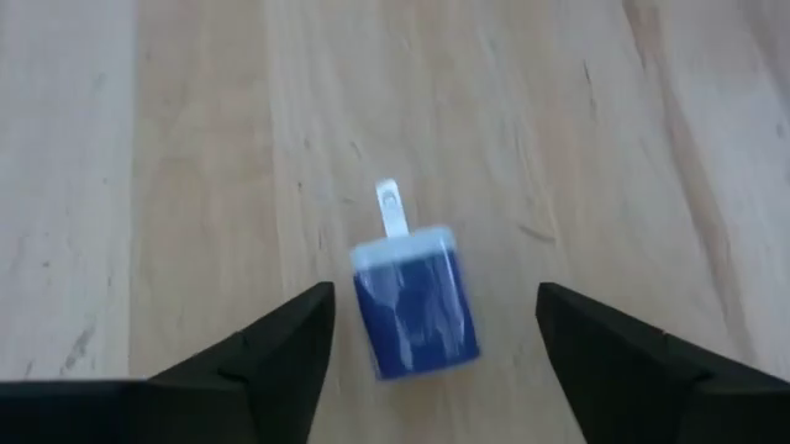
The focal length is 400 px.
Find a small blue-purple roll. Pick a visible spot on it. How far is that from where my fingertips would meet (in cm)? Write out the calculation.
Where the fingertips would meet: pixel (435, 296), depth ≈ 11.0 cm
Small blue-purple roll: pixel (415, 302), depth ≈ 10.1 cm
Ahead = object depth − fingertip depth = 10.1 − 11.0 = -0.9 cm
Right of the fingertips ≈ -0.6 cm
Down from the fingertips ≈ 0.0 cm
Total distance = √(ahead² + right² + down²) = √((-0.9)² + (-0.6)² + 0.0²) = 1.1 cm
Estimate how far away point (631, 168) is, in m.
0.139
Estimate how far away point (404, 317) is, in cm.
10.1
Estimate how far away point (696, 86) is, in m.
0.148
